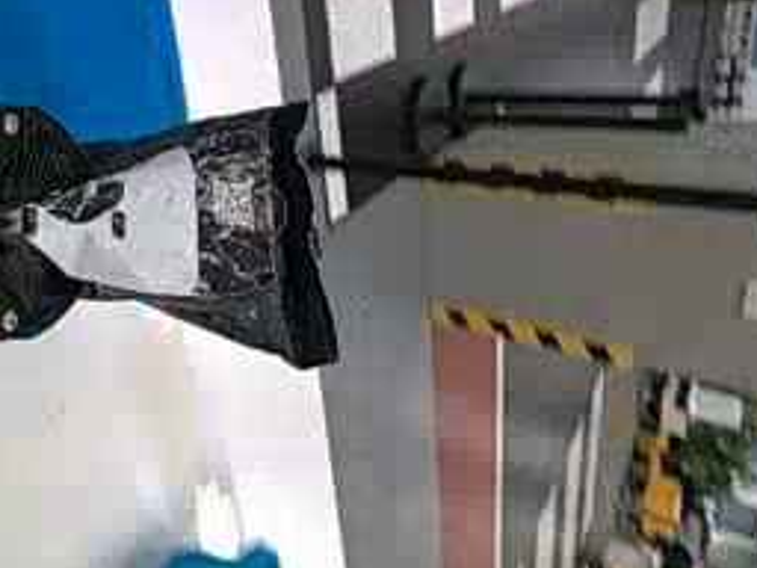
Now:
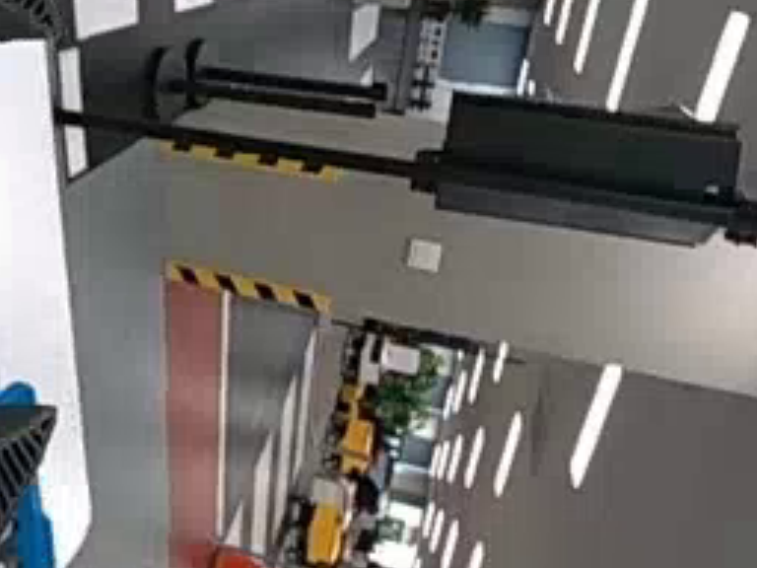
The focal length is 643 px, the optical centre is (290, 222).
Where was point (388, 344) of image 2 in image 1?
[697, 388]
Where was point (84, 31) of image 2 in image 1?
[340, 69]
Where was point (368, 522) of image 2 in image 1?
out of view
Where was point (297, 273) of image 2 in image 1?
[586, 320]
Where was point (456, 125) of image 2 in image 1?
out of view
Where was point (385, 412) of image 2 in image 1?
[696, 469]
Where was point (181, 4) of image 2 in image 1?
[441, 29]
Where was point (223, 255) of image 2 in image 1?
[495, 293]
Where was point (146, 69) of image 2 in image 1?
[405, 103]
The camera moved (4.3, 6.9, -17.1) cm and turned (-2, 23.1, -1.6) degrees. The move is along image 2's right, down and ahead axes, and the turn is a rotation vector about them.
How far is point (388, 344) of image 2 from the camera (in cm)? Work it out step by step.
In image 1: (697, 388)
Lens distortion: small
Without the rotation = (697, 388) rotated by (2, -23.1, 1.6) degrees = (389, 349)
Disparity in y = 349 − 344 = 5 px, too small to triangulate
Depth ≈ 1065.3 cm
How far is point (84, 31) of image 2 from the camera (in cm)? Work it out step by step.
In image 1: (340, 69)
Lens distortion: small
Without the rotation = (340, 69) rotated by (2, -23.1, 1.6) degrees = (77, 34)
Disparity in x = 77 − 84 = -7 px, too small to triangulate
Depth ≈ 204.6 cm
